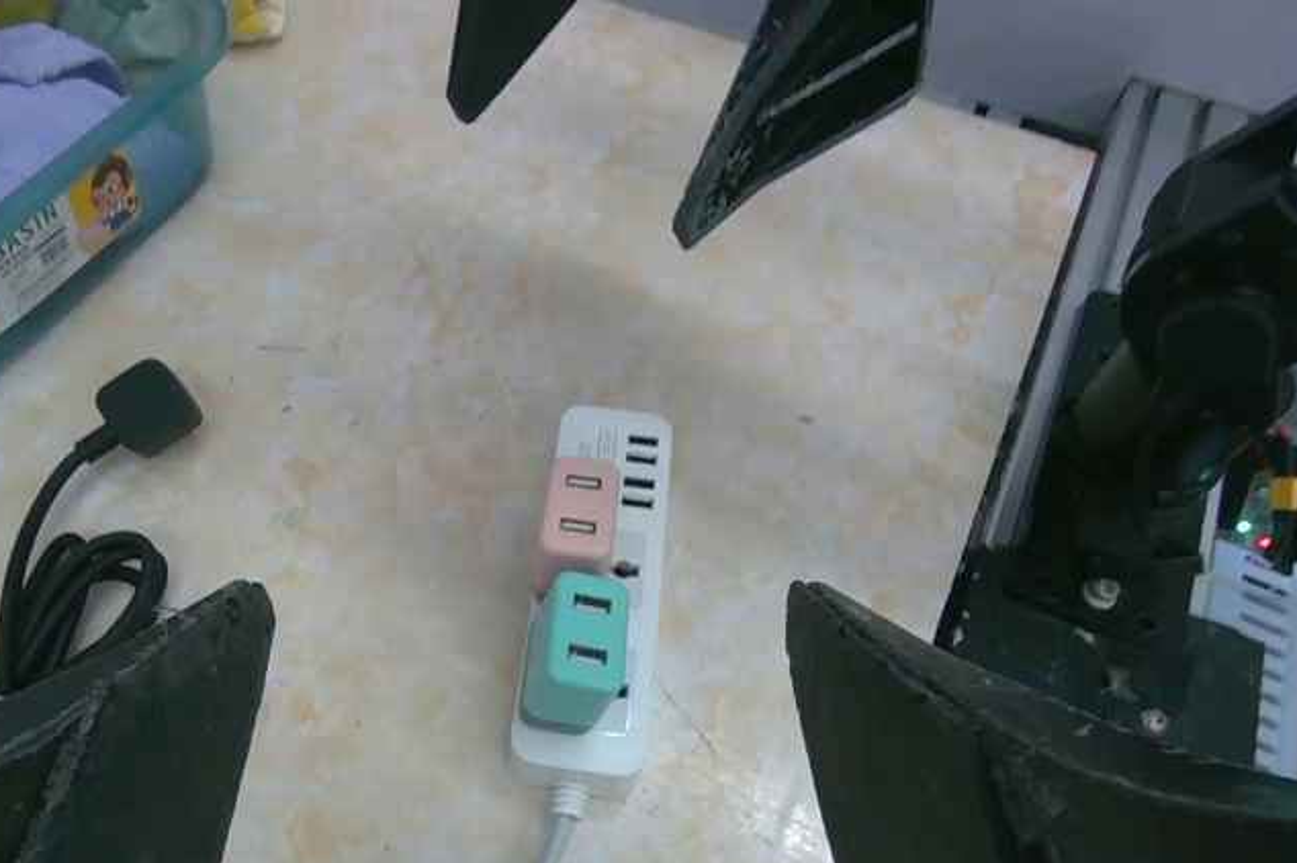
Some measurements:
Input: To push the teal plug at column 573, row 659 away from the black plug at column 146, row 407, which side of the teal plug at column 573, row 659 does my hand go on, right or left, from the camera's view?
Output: Left.
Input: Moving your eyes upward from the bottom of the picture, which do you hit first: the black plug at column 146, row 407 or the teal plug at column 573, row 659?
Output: The teal plug.
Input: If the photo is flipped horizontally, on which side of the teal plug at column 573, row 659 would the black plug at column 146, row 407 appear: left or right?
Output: Right.
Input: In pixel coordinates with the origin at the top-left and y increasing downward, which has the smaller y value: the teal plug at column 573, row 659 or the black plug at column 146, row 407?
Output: The black plug.
